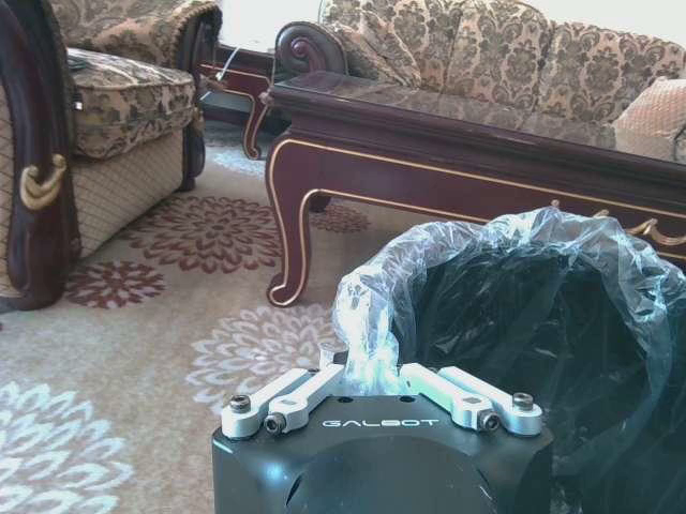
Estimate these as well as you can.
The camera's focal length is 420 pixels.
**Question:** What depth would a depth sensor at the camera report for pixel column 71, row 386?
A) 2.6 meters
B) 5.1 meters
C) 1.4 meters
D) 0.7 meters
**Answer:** D

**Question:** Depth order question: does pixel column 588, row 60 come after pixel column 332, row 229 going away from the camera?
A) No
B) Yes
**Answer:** B

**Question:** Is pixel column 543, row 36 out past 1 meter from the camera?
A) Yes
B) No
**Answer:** A

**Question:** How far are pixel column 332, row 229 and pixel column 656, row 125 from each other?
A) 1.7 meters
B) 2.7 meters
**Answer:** A

